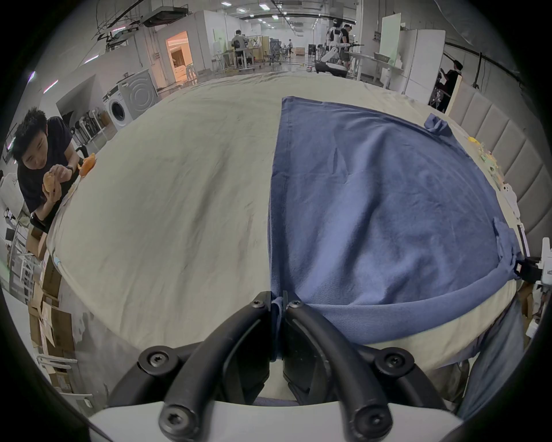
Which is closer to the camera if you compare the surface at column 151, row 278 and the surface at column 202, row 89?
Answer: The surface at column 151, row 278
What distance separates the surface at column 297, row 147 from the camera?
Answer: Approx. 22.5 centimetres
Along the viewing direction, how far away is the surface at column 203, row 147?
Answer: Approx. 24.1 centimetres
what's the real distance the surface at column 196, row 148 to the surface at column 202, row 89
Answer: Approx. 60.5 centimetres
